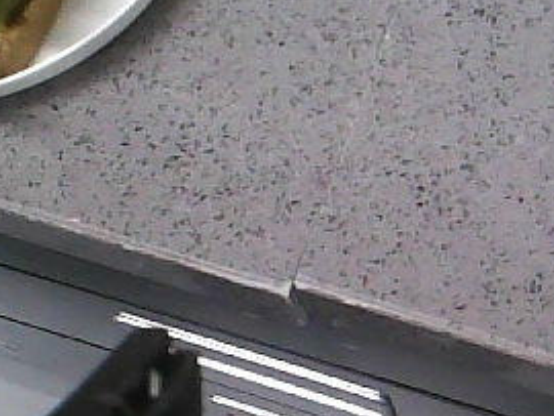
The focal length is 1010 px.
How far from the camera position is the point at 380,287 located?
12.32 inches

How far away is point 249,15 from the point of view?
0.357m

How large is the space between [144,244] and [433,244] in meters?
0.093

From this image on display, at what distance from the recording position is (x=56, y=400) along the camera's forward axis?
1128 millimetres

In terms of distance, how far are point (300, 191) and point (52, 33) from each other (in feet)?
0.350

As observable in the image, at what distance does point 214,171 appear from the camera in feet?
1.105

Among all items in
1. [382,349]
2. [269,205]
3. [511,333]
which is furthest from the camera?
[382,349]

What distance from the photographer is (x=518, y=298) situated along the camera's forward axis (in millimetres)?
304

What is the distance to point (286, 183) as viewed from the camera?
331 millimetres

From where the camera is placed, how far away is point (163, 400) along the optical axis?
0.335ft

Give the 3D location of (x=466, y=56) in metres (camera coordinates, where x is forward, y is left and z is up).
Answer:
(0.337, -0.064, 0.051)

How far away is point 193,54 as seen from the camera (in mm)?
355

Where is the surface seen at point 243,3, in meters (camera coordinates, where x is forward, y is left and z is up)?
(0.359, 0.012, 0.073)

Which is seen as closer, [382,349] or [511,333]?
[511,333]

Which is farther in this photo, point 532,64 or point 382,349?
point 382,349

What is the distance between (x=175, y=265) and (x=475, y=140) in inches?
4.13

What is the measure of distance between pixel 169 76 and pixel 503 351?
14.6 centimetres

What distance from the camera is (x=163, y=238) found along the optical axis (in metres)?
0.331

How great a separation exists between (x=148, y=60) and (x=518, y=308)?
15.3cm

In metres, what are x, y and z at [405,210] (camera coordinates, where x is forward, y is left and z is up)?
(0.321, -0.041, -0.001)

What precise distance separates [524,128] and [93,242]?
146mm

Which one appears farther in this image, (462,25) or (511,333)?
(462,25)

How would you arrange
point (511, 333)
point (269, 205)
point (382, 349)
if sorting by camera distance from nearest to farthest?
point (511, 333) → point (269, 205) → point (382, 349)
